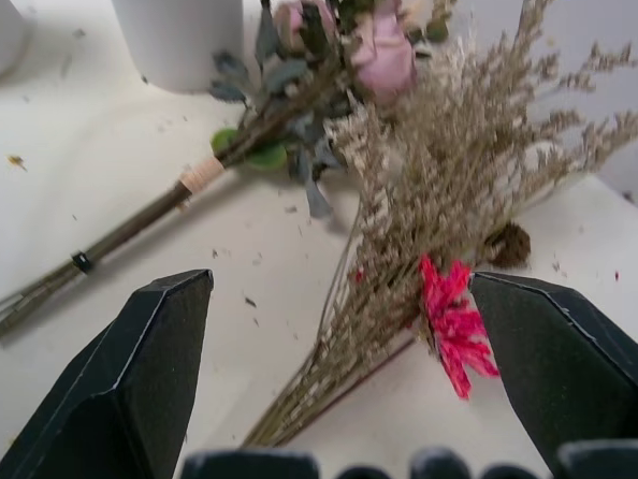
Q1. Say which is more distant from the camera: the spot at 377,198 or the spot at 31,6.
(A) the spot at 31,6 (B) the spot at 377,198
A1. A

Q2. What distance separates the spot at 395,411 from the camera?
(A) 95 mm (B) 205 mm
A2. B

Q3. Next, the distance between the spot at 377,198 and the spot at 131,259.
(A) 50 mm (B) 81 mm (C) 31 mm (D) 132 mm
A3. D

Q4. What's the straight distance from the spot at 189,293 over to the spot at 31,6?
(A) 330 mm (B) 152 mm (C) 719 mm (D) 70 mm
A4. A

Q5. Is the spot at 131,259 further away from the camera than the spot at 189,293?
(A) No (B) Yes
A5. B

Q6. Q: distance between the spot at 359,281 and the spot at 395,411?
(A) 107 mm (B) 66 mm (C) 41 mm
A6. B

Q7. So how far away from us is the spot at 447,401 in this picture?
(A) 350 mm (B) 211 mm
A7. B

